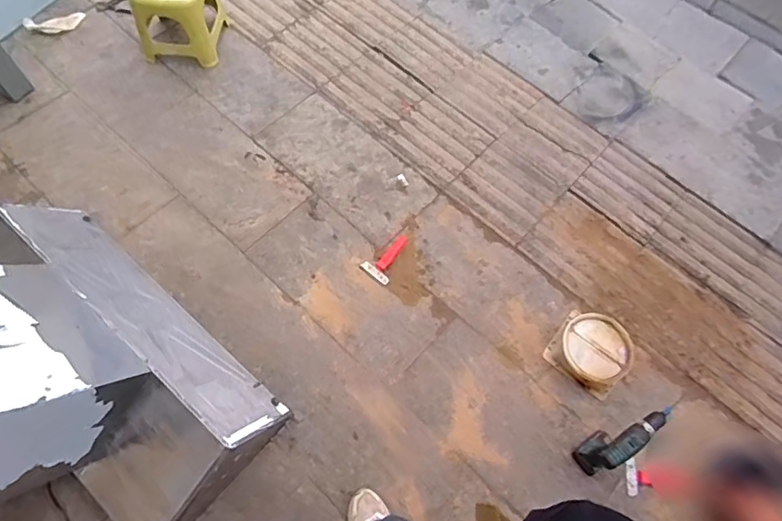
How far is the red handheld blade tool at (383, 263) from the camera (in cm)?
154.1
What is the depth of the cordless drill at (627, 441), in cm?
128.5
